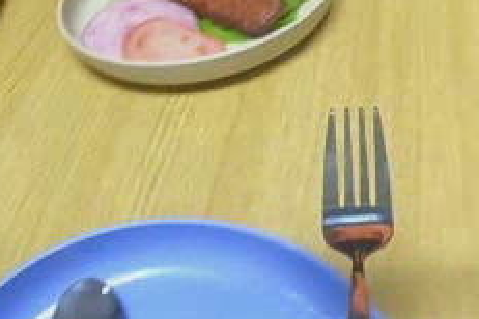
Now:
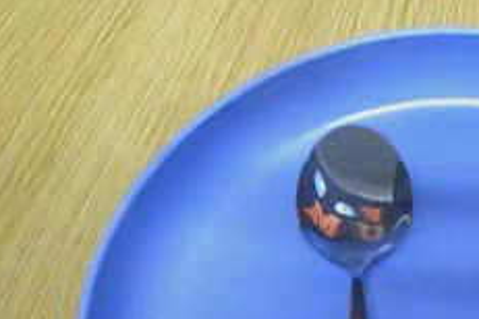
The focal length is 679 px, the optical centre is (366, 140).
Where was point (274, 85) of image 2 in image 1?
[39, 267]
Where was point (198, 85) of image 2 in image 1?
[1, 260]
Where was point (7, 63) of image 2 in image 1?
out of view
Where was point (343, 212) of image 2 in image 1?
out of view
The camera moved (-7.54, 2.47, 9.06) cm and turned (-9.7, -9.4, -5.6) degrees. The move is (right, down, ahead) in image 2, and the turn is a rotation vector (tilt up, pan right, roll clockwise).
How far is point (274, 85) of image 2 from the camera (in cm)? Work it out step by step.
Match in image 1: (39, 267)
Lens distortion: too large to triangulate
Depth by eye ≈ 22.0 cm
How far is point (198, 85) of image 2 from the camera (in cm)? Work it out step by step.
Match in image 1: (1, 260)
Lens distortion: too large to triangulate
Depth by eye ≈ 26.6 cm
